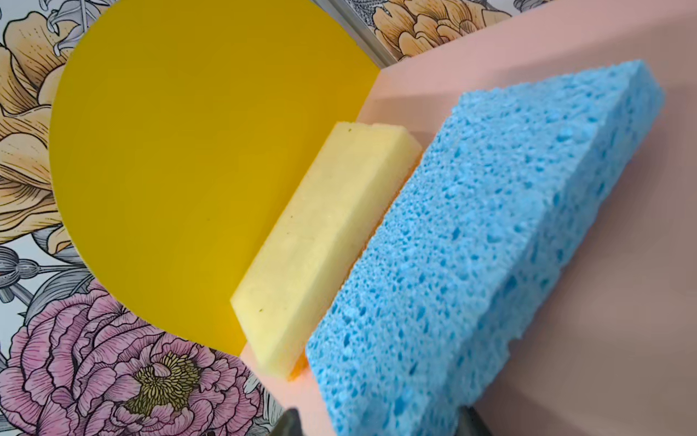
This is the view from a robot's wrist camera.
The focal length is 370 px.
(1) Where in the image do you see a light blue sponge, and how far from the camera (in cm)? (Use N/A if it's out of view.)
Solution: (477, 254), 9.4 centimeters
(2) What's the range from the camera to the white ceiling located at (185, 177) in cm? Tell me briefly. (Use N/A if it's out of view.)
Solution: N/A
